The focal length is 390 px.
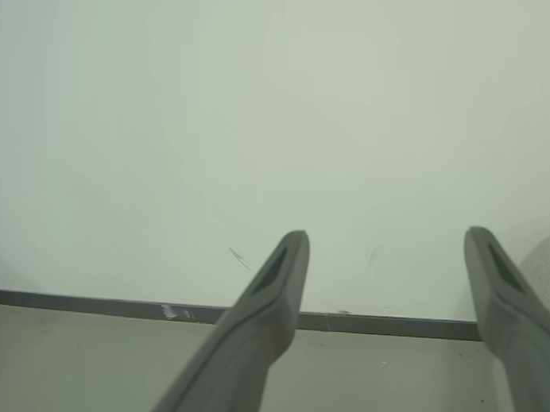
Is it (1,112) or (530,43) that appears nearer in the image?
(530,43)

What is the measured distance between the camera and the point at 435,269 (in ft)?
1.989

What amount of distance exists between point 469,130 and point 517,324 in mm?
485

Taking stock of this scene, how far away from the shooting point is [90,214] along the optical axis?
82.9 centimetres

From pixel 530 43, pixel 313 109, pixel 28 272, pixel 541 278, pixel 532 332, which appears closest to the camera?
pixel 532 332

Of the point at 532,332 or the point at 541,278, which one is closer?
the point at 532,332

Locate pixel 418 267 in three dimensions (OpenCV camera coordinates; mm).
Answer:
(235, 101, 616)

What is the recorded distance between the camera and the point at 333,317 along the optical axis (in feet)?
2.419

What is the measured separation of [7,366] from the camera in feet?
2.873

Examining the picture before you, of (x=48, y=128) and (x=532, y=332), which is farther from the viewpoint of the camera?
(x=48, y=128)

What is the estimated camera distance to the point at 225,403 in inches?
2.63

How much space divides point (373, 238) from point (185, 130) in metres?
0.338

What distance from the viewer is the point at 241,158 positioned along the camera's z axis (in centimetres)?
64.4

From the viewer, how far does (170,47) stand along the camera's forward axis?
1.968ft

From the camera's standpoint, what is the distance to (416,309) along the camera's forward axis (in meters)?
0.658

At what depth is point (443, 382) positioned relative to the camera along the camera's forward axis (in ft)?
1.953

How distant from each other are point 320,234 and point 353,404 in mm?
280

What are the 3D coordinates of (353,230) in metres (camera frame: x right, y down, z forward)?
(0.127, 0.040, 0.629)

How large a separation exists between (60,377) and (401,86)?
80.3cm

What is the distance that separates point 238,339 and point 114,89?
0.670 m

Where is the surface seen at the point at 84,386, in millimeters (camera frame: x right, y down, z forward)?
(-340, 330, 781)

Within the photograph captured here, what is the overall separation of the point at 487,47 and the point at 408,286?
0.392 m

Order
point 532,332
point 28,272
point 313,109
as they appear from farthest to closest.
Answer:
point 28,272 > point 313,109 > point 532,332
